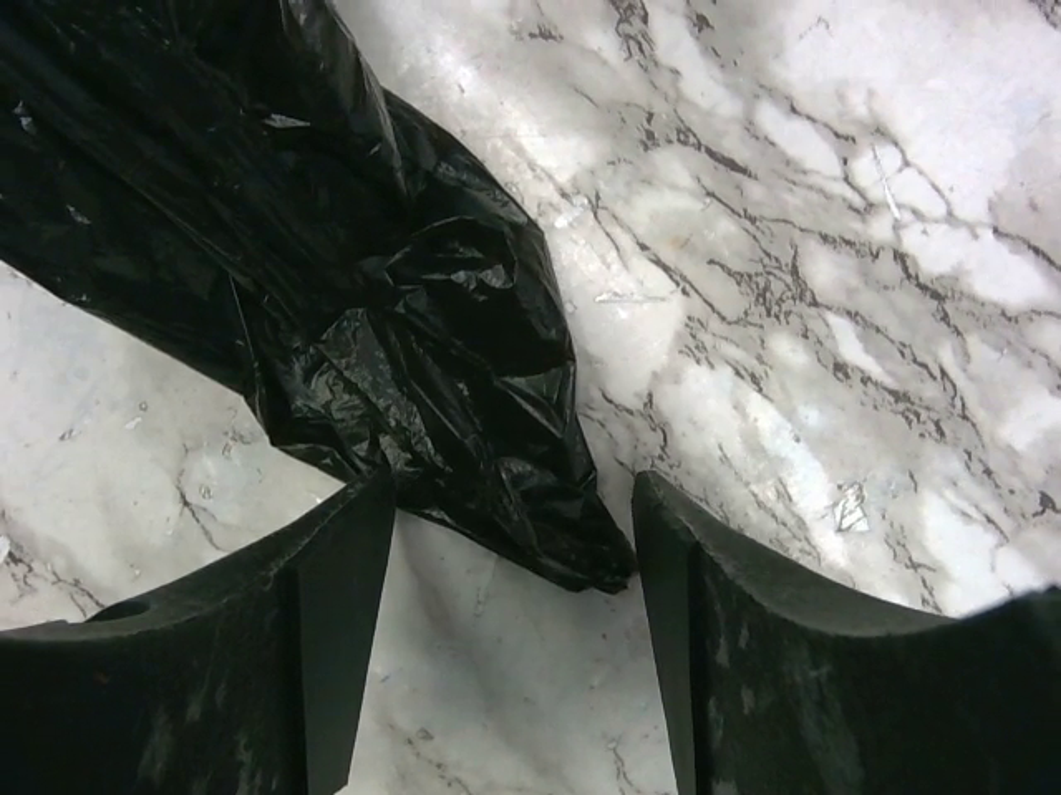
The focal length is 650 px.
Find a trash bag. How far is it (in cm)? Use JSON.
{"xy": [219, 186], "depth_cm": 11.0}
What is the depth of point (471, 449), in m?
0.147
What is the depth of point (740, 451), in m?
0.150
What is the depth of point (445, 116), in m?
0.154
